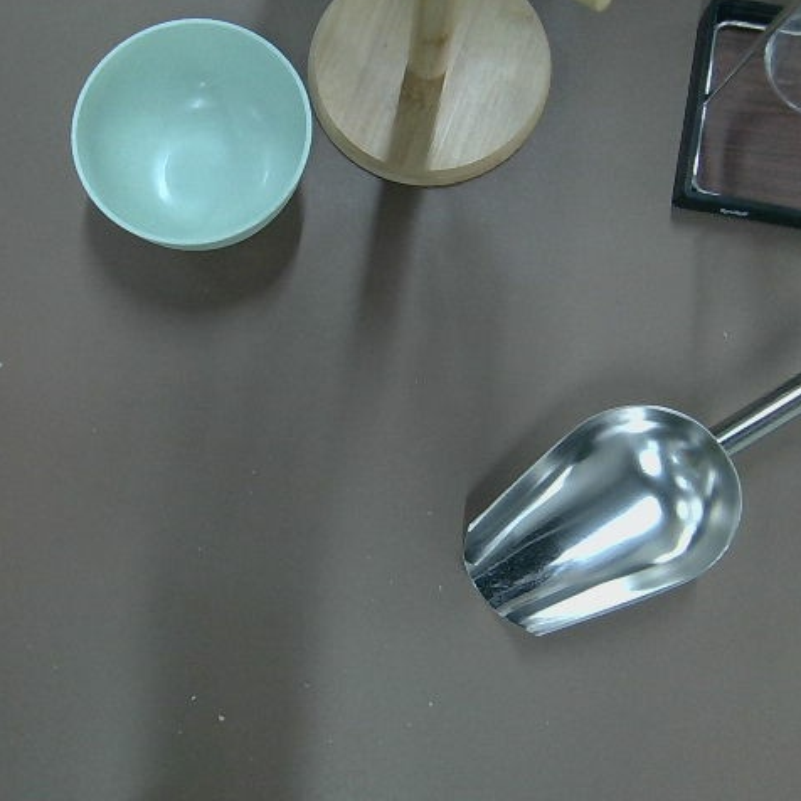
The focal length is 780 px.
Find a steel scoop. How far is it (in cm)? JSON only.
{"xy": [628, 507], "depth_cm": 41.9}
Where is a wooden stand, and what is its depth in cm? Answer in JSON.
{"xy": [426, 81], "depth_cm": 47.8}
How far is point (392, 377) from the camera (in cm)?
46.4
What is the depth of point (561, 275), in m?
0.470
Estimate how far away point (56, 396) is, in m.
0.471
